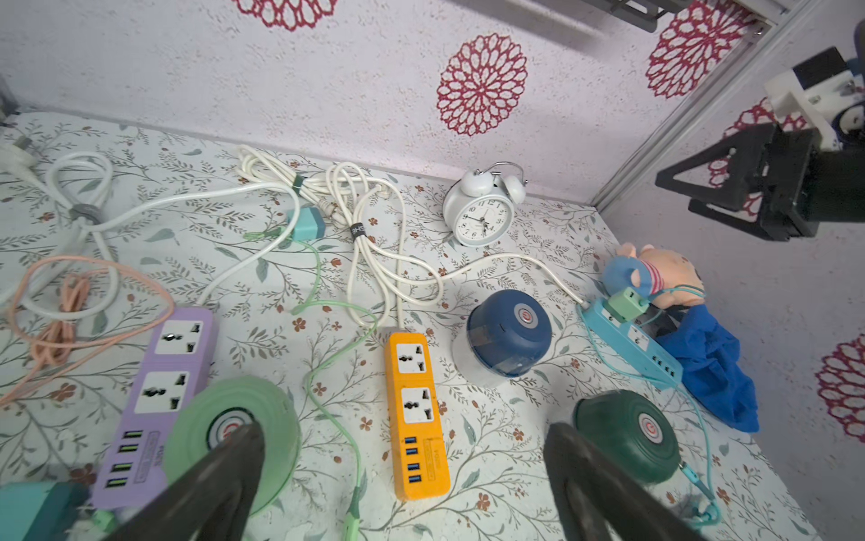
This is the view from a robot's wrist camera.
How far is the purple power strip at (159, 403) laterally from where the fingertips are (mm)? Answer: 217 mm to the left
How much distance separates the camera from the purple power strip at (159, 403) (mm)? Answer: 261 mm
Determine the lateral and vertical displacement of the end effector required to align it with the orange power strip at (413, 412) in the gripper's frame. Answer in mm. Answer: 2 mm to the right, then 185 mm down
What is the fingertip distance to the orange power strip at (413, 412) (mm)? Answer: 244 mm
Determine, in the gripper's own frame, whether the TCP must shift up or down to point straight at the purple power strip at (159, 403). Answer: down
